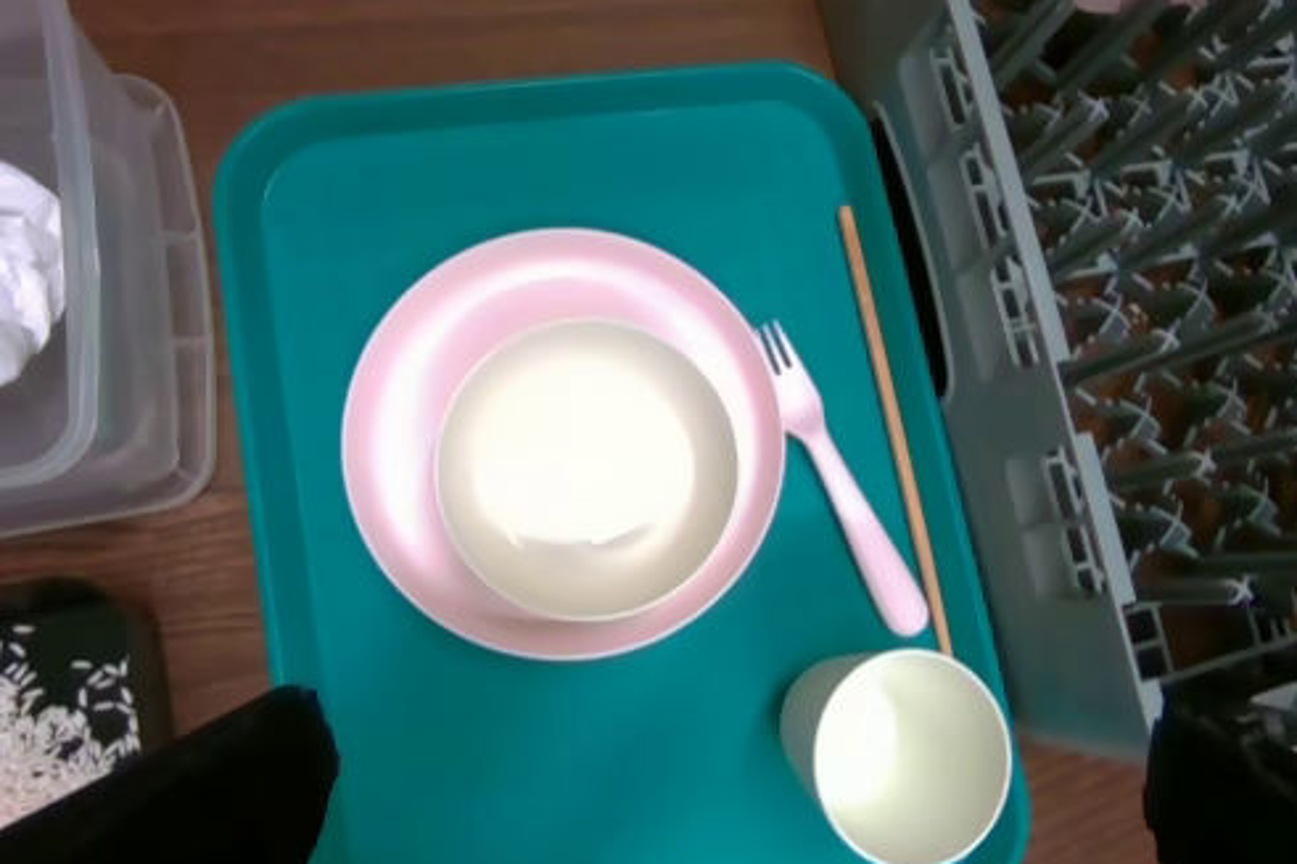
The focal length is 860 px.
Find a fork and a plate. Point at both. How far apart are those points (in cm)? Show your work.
Fork: at (833, 468), depth: about 40.0 cm
Plate: at (413, 376), depth: about 36.9 cm
Offset in the image plane: about 18.8 cm
Depth offset = 40.0 - 36.9 = 3.1 cm
Distance = sqrt(offset in the image plane^2 + depth offset^2) = sqrt(18.8^2 + 3.1^2) = 19.1 cm
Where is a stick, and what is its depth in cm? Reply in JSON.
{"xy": [894, 416], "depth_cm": 41.8}
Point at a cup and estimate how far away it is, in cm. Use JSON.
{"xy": [902, 759], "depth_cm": 35.8}
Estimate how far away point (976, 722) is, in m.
0.32
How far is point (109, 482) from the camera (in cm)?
32.5
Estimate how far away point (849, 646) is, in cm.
39.6
